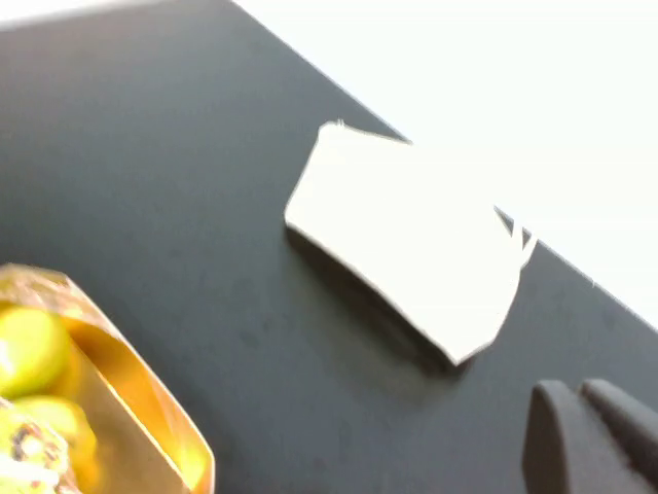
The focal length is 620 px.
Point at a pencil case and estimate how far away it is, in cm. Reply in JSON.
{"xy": [411, 242], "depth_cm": 49.9}
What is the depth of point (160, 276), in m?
0.468
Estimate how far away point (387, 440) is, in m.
0.421
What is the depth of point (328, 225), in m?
0.518
